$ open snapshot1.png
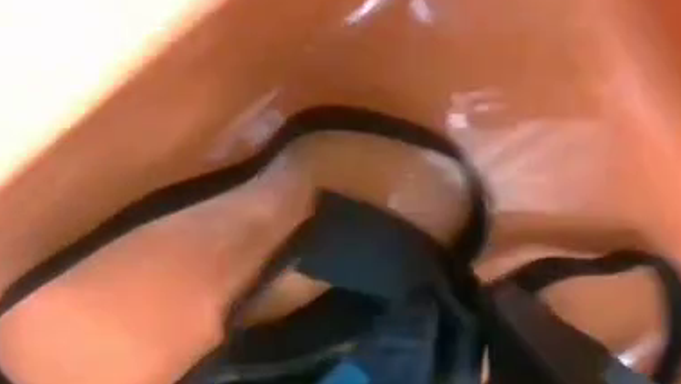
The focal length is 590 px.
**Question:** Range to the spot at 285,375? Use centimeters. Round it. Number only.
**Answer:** 15

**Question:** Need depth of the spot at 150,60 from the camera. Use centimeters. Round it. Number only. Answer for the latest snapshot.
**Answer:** 15

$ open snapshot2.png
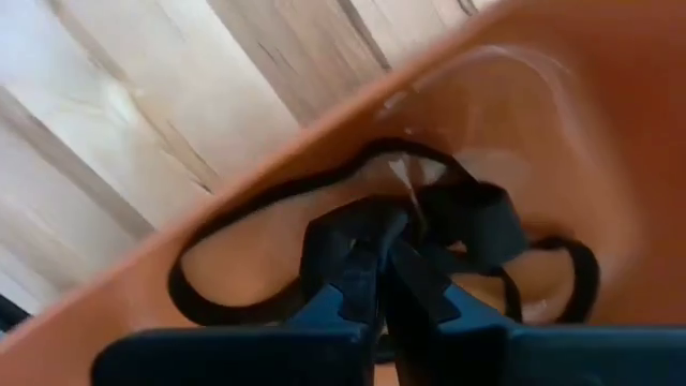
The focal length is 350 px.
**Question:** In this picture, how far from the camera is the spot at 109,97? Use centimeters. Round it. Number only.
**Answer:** 14

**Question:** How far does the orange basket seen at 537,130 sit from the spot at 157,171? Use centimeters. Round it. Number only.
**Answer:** 17

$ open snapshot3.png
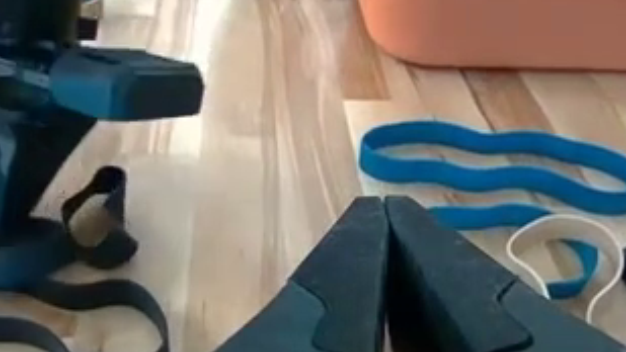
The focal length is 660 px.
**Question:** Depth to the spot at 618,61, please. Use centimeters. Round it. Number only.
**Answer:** 45

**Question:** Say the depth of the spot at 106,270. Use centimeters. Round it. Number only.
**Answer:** 30

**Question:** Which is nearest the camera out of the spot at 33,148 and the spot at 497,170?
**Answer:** spot at 33,148

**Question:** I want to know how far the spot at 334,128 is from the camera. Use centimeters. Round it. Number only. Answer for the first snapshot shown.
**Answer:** 15

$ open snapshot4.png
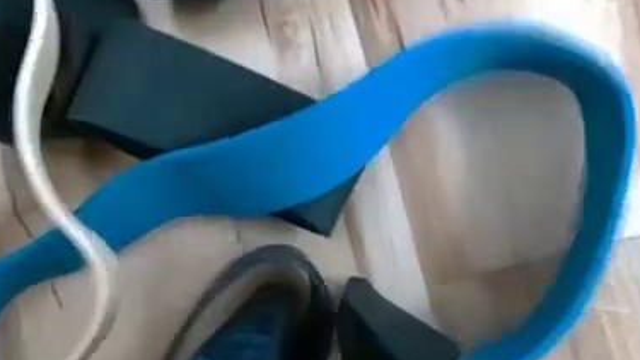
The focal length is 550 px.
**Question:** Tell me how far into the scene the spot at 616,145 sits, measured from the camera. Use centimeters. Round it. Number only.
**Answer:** 10

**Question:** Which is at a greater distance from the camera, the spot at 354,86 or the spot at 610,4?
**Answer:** spot at 610,4

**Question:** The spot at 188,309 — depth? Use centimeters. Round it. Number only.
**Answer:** 11

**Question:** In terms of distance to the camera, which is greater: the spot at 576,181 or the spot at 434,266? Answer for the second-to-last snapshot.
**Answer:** spot at 576,181

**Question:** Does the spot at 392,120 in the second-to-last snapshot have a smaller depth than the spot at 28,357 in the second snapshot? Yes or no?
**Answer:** No

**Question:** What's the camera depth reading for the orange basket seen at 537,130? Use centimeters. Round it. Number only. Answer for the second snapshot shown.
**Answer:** 15

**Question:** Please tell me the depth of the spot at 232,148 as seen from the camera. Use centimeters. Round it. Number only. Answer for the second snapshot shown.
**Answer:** 15

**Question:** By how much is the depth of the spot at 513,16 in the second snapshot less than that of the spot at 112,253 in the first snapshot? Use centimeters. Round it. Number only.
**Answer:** 3

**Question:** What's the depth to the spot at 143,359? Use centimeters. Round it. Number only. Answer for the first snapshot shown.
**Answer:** 18

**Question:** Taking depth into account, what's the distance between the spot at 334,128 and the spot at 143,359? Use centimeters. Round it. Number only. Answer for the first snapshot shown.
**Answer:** 9

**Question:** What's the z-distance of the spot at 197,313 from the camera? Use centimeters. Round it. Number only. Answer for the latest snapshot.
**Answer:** 11

